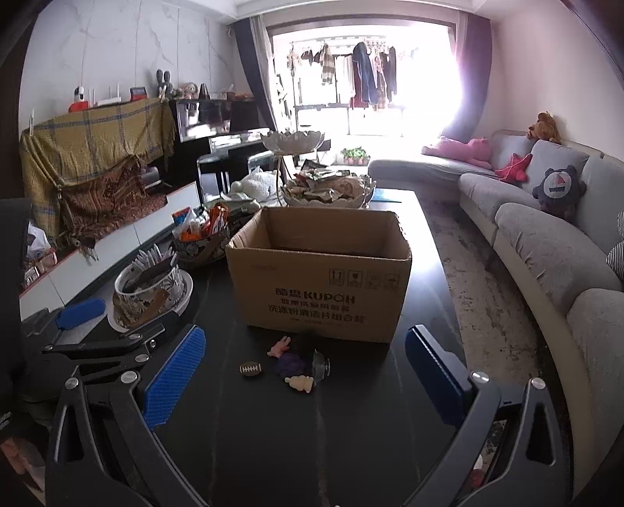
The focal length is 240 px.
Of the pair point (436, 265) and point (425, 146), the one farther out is point (425, 146).
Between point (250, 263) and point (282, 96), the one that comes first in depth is point (250, 263).
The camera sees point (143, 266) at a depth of 0.437 metres.
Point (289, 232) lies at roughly 0.422 metres from the camera.
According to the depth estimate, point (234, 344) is 0.344 metres from the camera.
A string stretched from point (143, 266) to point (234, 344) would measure 0.283 metres.
